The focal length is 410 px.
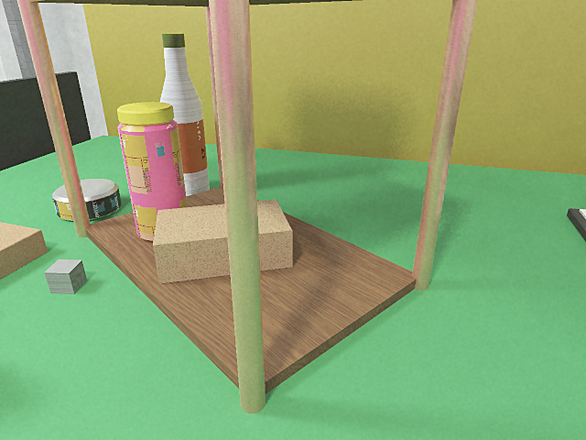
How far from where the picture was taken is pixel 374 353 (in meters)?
0.340

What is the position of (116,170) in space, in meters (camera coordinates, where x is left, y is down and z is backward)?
(0.324, -0.092, -0.761)

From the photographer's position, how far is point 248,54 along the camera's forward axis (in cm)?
19.2

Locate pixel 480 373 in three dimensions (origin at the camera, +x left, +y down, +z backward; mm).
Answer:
(-145, 119, -320)

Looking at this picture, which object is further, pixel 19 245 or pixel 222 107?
pixel 19 245

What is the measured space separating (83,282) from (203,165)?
10.46 inches

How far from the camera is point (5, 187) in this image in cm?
68.1

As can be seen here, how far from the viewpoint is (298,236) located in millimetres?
499

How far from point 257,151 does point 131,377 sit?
2.007ft

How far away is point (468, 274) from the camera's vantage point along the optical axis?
44.6 centimetres

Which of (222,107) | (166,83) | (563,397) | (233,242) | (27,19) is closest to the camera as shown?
(222,107)

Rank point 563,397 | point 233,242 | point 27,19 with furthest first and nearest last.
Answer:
point 27,19, point 563,397, point 233,242

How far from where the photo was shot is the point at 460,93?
33.8 centimetres

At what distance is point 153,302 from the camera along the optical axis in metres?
0.400

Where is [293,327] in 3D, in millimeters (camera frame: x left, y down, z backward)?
(0, 91, -351)

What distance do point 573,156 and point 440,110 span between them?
0.566 metres

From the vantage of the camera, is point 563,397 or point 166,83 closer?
point 563,397

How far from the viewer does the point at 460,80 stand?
33.2cm

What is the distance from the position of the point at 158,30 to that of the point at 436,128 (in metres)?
0.740

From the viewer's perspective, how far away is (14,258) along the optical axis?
1.472ft

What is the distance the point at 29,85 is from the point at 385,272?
32.51 inches

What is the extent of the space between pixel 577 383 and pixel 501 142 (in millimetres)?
570
